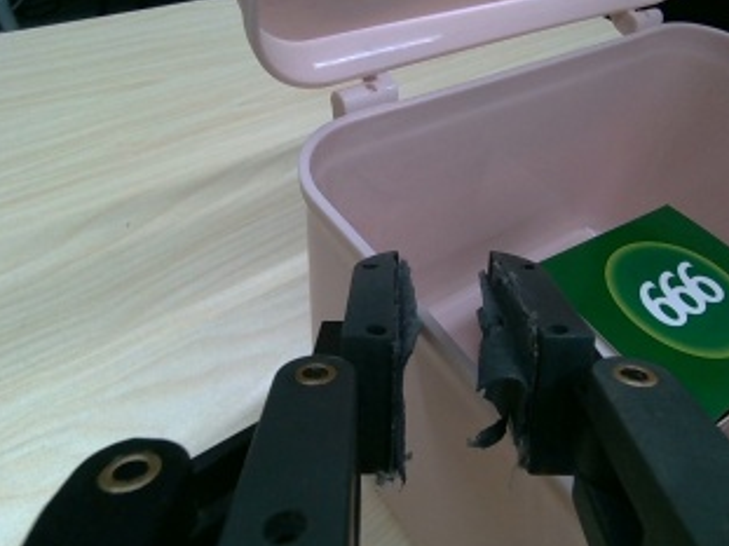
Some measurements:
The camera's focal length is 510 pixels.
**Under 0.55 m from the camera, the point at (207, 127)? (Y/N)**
Y

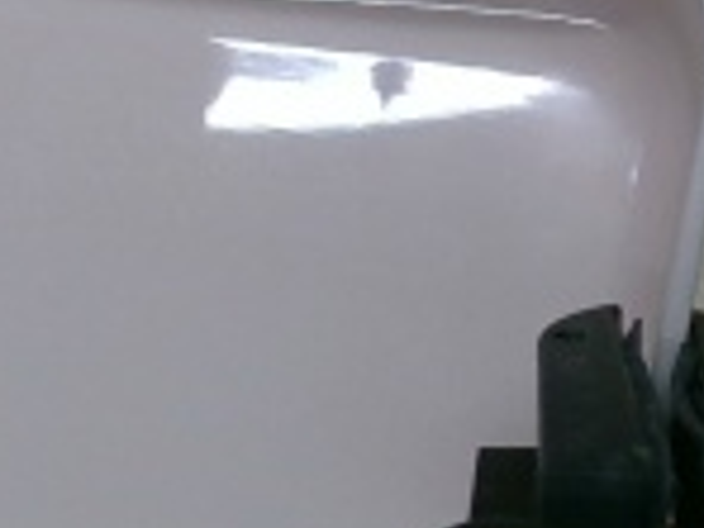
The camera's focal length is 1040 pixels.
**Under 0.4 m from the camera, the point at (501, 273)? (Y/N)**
Y

